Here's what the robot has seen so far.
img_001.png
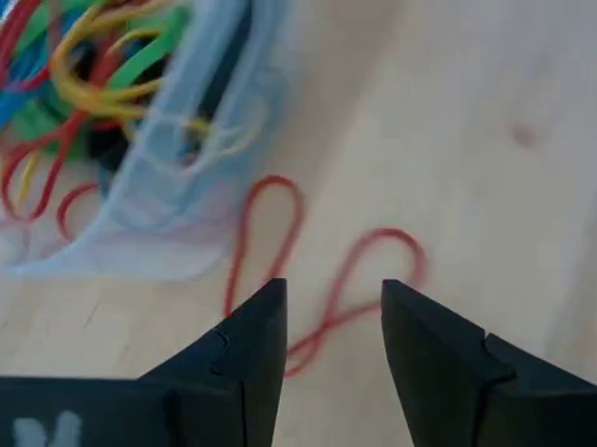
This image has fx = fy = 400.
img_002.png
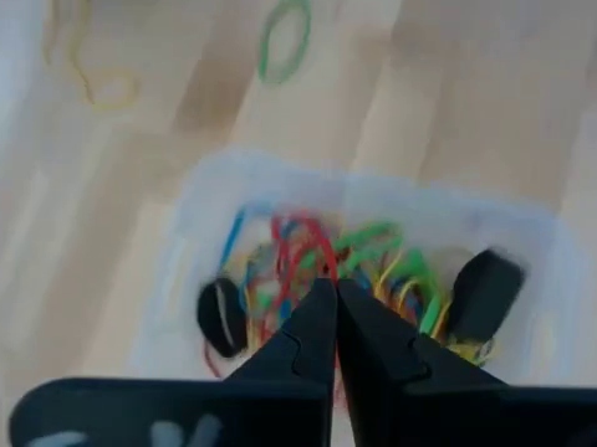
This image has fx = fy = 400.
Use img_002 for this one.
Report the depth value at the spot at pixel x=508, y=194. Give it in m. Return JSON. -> {"result_m": 0.27}
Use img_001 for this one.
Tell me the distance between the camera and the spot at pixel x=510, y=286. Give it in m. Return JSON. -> {"result_m": 0.14}
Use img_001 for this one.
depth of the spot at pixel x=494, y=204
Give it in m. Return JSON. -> {"result_m": 0.15}
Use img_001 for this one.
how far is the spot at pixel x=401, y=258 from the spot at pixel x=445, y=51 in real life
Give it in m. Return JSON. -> {"result_m": 0.09}
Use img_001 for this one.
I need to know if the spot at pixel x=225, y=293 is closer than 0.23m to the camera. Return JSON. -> {"result": true}
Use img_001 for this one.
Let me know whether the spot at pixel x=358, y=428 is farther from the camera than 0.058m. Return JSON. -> {"result": true}
